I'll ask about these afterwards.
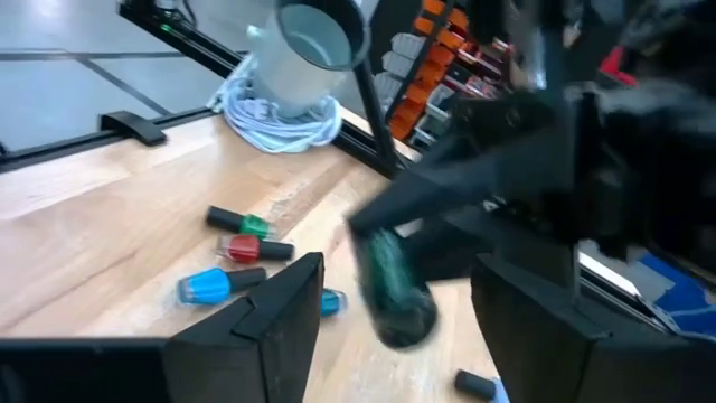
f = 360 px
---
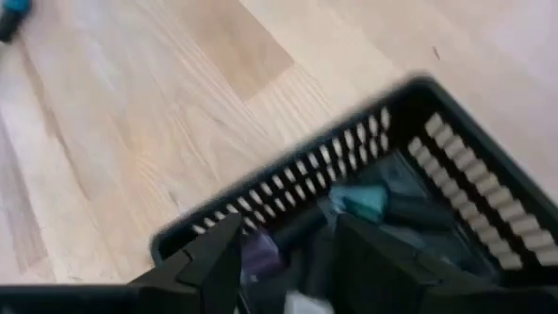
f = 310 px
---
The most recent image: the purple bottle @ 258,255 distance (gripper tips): 64 mm.
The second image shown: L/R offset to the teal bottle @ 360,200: Right 46 mm.
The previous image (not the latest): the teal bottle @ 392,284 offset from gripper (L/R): Left 2 mm.
